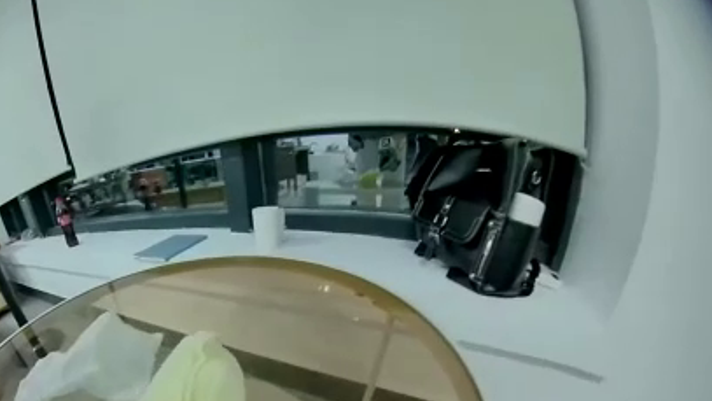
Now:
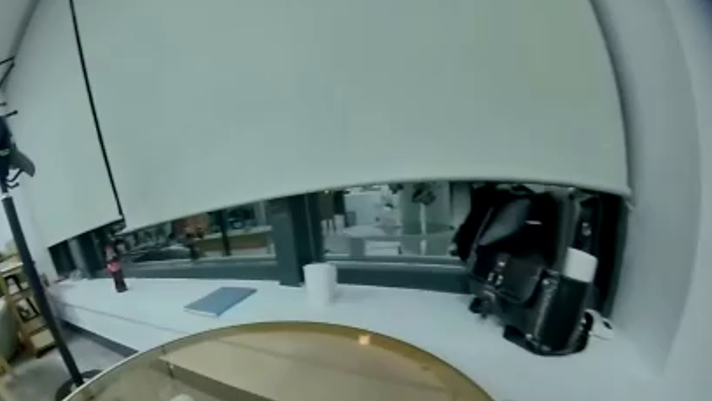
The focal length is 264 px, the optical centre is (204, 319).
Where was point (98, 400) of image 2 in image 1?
[42, 340]
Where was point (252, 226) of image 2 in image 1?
[211, 182]
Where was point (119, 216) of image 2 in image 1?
[68, 166]
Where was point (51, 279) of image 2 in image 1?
[2, 241]
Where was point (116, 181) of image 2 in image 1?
[65, 130]
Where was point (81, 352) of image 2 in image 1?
[36, 313]
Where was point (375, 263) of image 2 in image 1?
[327, 211]
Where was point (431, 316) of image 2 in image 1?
[376, 258]
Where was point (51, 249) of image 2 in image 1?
[1, 209]
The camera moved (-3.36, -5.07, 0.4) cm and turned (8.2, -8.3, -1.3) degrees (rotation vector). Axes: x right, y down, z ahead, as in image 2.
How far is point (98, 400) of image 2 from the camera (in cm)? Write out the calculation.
Match in image 1: (42, 340)
Lens distortion: too large to triangulate
Depth ≈ 43.3 cm
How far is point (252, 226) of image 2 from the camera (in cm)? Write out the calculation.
Match in image 1: (211, 182)
Lens distortion: too large to triangulate
Depth ≈ 200.8 cm
